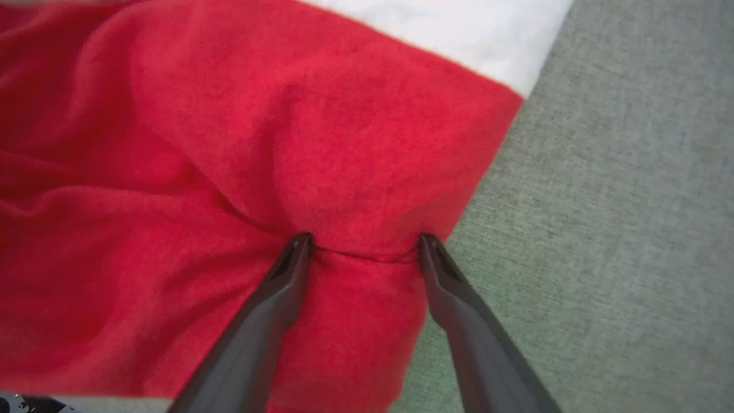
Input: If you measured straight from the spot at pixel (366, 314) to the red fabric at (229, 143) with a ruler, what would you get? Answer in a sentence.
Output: They're about 7.6 centimeters apart.
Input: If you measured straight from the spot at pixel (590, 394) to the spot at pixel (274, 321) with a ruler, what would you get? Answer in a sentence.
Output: They're about 12.3 centimeters apart.
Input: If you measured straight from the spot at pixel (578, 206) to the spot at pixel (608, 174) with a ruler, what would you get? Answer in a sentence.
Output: They're about 1.6 centimeters apart.
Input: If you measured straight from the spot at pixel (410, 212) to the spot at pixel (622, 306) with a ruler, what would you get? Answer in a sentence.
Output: They're about 8.7 centimeters apart.
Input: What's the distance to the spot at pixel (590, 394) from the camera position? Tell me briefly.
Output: 10.5 centimeters, roughly.
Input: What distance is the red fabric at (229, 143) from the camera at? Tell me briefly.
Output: Around 9.6 centimeters.
